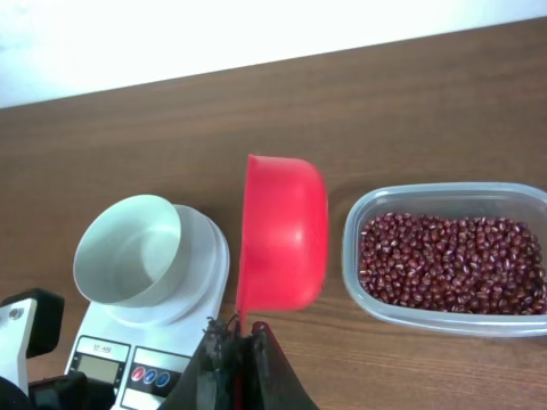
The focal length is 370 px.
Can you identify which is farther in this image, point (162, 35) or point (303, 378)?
point (162, 35)

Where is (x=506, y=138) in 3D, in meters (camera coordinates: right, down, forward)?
(0.250, -0.072, 0.416)

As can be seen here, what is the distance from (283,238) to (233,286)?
31.4 centimetres

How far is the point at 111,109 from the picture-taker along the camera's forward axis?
2.128 ft

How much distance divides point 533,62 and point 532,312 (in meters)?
0.335

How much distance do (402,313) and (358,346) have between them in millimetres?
83

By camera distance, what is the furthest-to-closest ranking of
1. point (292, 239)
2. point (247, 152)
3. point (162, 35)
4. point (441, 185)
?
point (162, 35) → point (247, 152) → point (441, 185) → point (292, 239)

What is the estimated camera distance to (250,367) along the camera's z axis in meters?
0.070

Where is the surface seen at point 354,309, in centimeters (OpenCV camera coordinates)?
(7.5, 9.7, 35.2)

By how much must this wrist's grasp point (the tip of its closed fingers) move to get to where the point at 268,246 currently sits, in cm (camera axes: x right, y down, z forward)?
(0.6, -2.4, 0.1)

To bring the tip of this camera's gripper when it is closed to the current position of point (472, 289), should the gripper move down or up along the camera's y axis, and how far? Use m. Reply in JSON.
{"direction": "down", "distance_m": 0.031}

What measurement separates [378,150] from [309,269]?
1.238ft

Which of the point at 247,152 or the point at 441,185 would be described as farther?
the point at 247,152

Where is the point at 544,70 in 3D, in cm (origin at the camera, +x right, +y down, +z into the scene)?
(31.6, -15.8, 45.5)

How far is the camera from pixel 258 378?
64 mm

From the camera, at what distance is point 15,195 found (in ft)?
1.915

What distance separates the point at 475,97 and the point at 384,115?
0.104m

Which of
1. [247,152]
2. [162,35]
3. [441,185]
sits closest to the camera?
[441,185]

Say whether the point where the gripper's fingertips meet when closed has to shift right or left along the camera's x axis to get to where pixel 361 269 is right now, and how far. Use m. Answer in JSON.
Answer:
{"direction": "right", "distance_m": 0.080}

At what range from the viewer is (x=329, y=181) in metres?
0.442

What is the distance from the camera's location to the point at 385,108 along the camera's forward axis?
484 millimetres

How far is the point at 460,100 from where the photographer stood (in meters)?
0.460

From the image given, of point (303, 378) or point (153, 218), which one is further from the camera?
point (153, 218)

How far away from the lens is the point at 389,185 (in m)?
0.419

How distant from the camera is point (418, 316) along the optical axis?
26.7 centimetres

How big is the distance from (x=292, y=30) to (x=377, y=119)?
0.198m

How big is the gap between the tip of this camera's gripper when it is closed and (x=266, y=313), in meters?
0.285
